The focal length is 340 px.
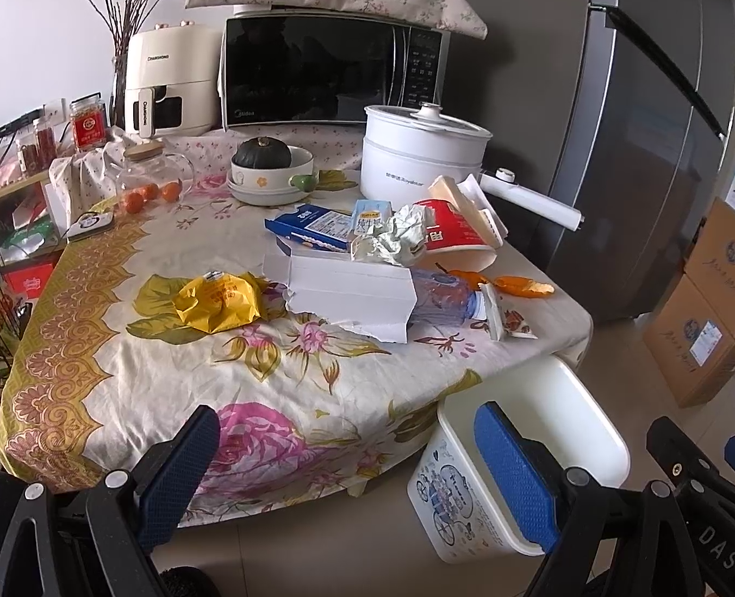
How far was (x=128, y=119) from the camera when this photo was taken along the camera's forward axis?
0.570 meters

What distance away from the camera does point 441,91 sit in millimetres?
907

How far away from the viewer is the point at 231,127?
0.596 m

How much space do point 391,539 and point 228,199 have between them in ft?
2.172

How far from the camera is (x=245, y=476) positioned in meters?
0.264

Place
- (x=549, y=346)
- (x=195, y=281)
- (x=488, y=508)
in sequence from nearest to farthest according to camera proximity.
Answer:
(x=488, y=508), (x=195, y=281), (x=549, y=346)

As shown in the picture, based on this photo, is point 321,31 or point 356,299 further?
point 321,31

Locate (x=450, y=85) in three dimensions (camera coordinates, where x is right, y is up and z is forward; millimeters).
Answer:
(263, 658, 860)

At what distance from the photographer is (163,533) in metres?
0.060

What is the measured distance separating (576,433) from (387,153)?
52.2 centimetres

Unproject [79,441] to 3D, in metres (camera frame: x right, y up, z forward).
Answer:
(-0.254, -0.123, 0.192)

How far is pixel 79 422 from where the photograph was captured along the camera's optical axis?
0.667ft

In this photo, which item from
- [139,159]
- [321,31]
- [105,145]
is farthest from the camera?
[105,145]

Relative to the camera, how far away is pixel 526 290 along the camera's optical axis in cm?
43.3

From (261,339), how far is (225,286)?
74mm

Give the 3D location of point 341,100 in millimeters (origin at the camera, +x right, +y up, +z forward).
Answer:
(-49, 423, 622)

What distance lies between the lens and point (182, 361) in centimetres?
28.5

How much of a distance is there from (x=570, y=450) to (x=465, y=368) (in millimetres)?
261

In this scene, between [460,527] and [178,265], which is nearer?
[460,527]

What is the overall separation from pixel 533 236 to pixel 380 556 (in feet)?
2.219

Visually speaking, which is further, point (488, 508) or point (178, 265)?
point (178, 265)

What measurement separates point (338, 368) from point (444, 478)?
20.5cm

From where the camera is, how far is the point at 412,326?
36.4cm
